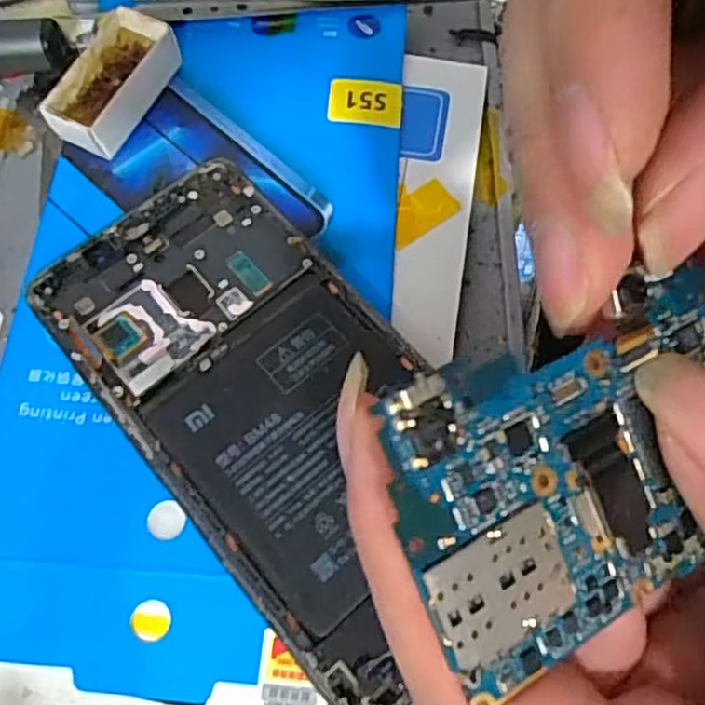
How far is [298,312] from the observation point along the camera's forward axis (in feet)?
0.670

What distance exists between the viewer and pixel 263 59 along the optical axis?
9.84 inches

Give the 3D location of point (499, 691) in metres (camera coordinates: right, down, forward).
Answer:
(0.021, 0.048, 0.102)

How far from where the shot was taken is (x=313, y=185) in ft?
0.752

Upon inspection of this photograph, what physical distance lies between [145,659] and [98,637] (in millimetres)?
14

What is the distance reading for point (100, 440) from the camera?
200 millimetres

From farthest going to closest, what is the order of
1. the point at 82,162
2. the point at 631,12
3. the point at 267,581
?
the point at 82,162, the point at 267,581, the point at 631,12

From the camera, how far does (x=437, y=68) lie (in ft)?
0.833

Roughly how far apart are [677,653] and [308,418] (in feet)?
0.334

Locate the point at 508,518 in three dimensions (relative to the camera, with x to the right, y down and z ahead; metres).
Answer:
(0.023, 0.024, 0.104)

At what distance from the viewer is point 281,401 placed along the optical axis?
0.194 meters

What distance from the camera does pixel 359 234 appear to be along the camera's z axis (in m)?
0.223

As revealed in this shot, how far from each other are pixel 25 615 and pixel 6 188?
14.8 centimetres

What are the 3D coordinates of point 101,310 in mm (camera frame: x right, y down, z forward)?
(-76, -13, 209)

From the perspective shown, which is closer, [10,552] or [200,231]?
[10,552]

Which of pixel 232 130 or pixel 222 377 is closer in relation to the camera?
pixel 222 377

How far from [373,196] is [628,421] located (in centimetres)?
13.6

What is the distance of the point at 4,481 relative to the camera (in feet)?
0.639

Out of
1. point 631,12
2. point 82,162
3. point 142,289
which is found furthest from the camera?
point 82,162

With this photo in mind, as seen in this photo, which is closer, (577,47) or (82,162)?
(577,47)

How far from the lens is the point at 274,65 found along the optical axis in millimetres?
249

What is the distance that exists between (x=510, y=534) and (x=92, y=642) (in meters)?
0.128

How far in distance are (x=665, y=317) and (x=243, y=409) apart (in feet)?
0.371
